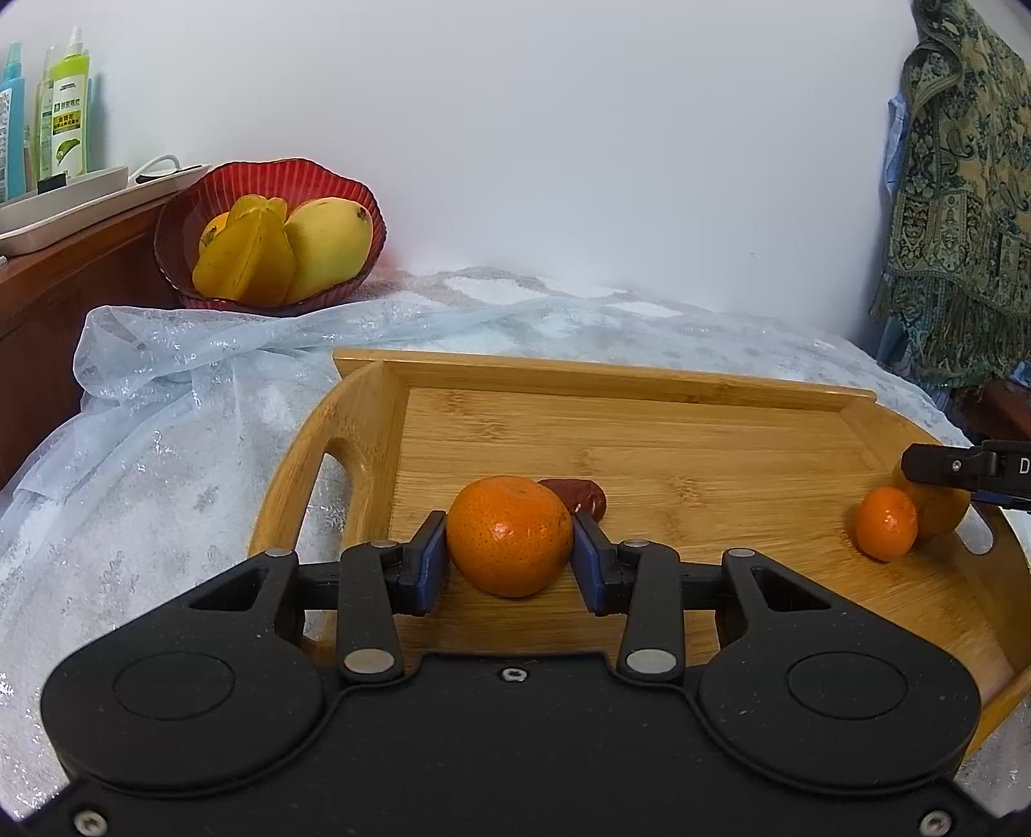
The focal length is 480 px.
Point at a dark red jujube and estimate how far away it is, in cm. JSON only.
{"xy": [580, 496], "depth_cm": 17.9}
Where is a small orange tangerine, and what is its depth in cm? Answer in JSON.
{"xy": [510, 534], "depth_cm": 12.9}
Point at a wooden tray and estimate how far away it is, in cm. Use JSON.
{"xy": [644, 393], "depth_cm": 27.4}
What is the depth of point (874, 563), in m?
0.178
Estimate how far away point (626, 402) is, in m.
0.272
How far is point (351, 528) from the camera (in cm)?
16.4
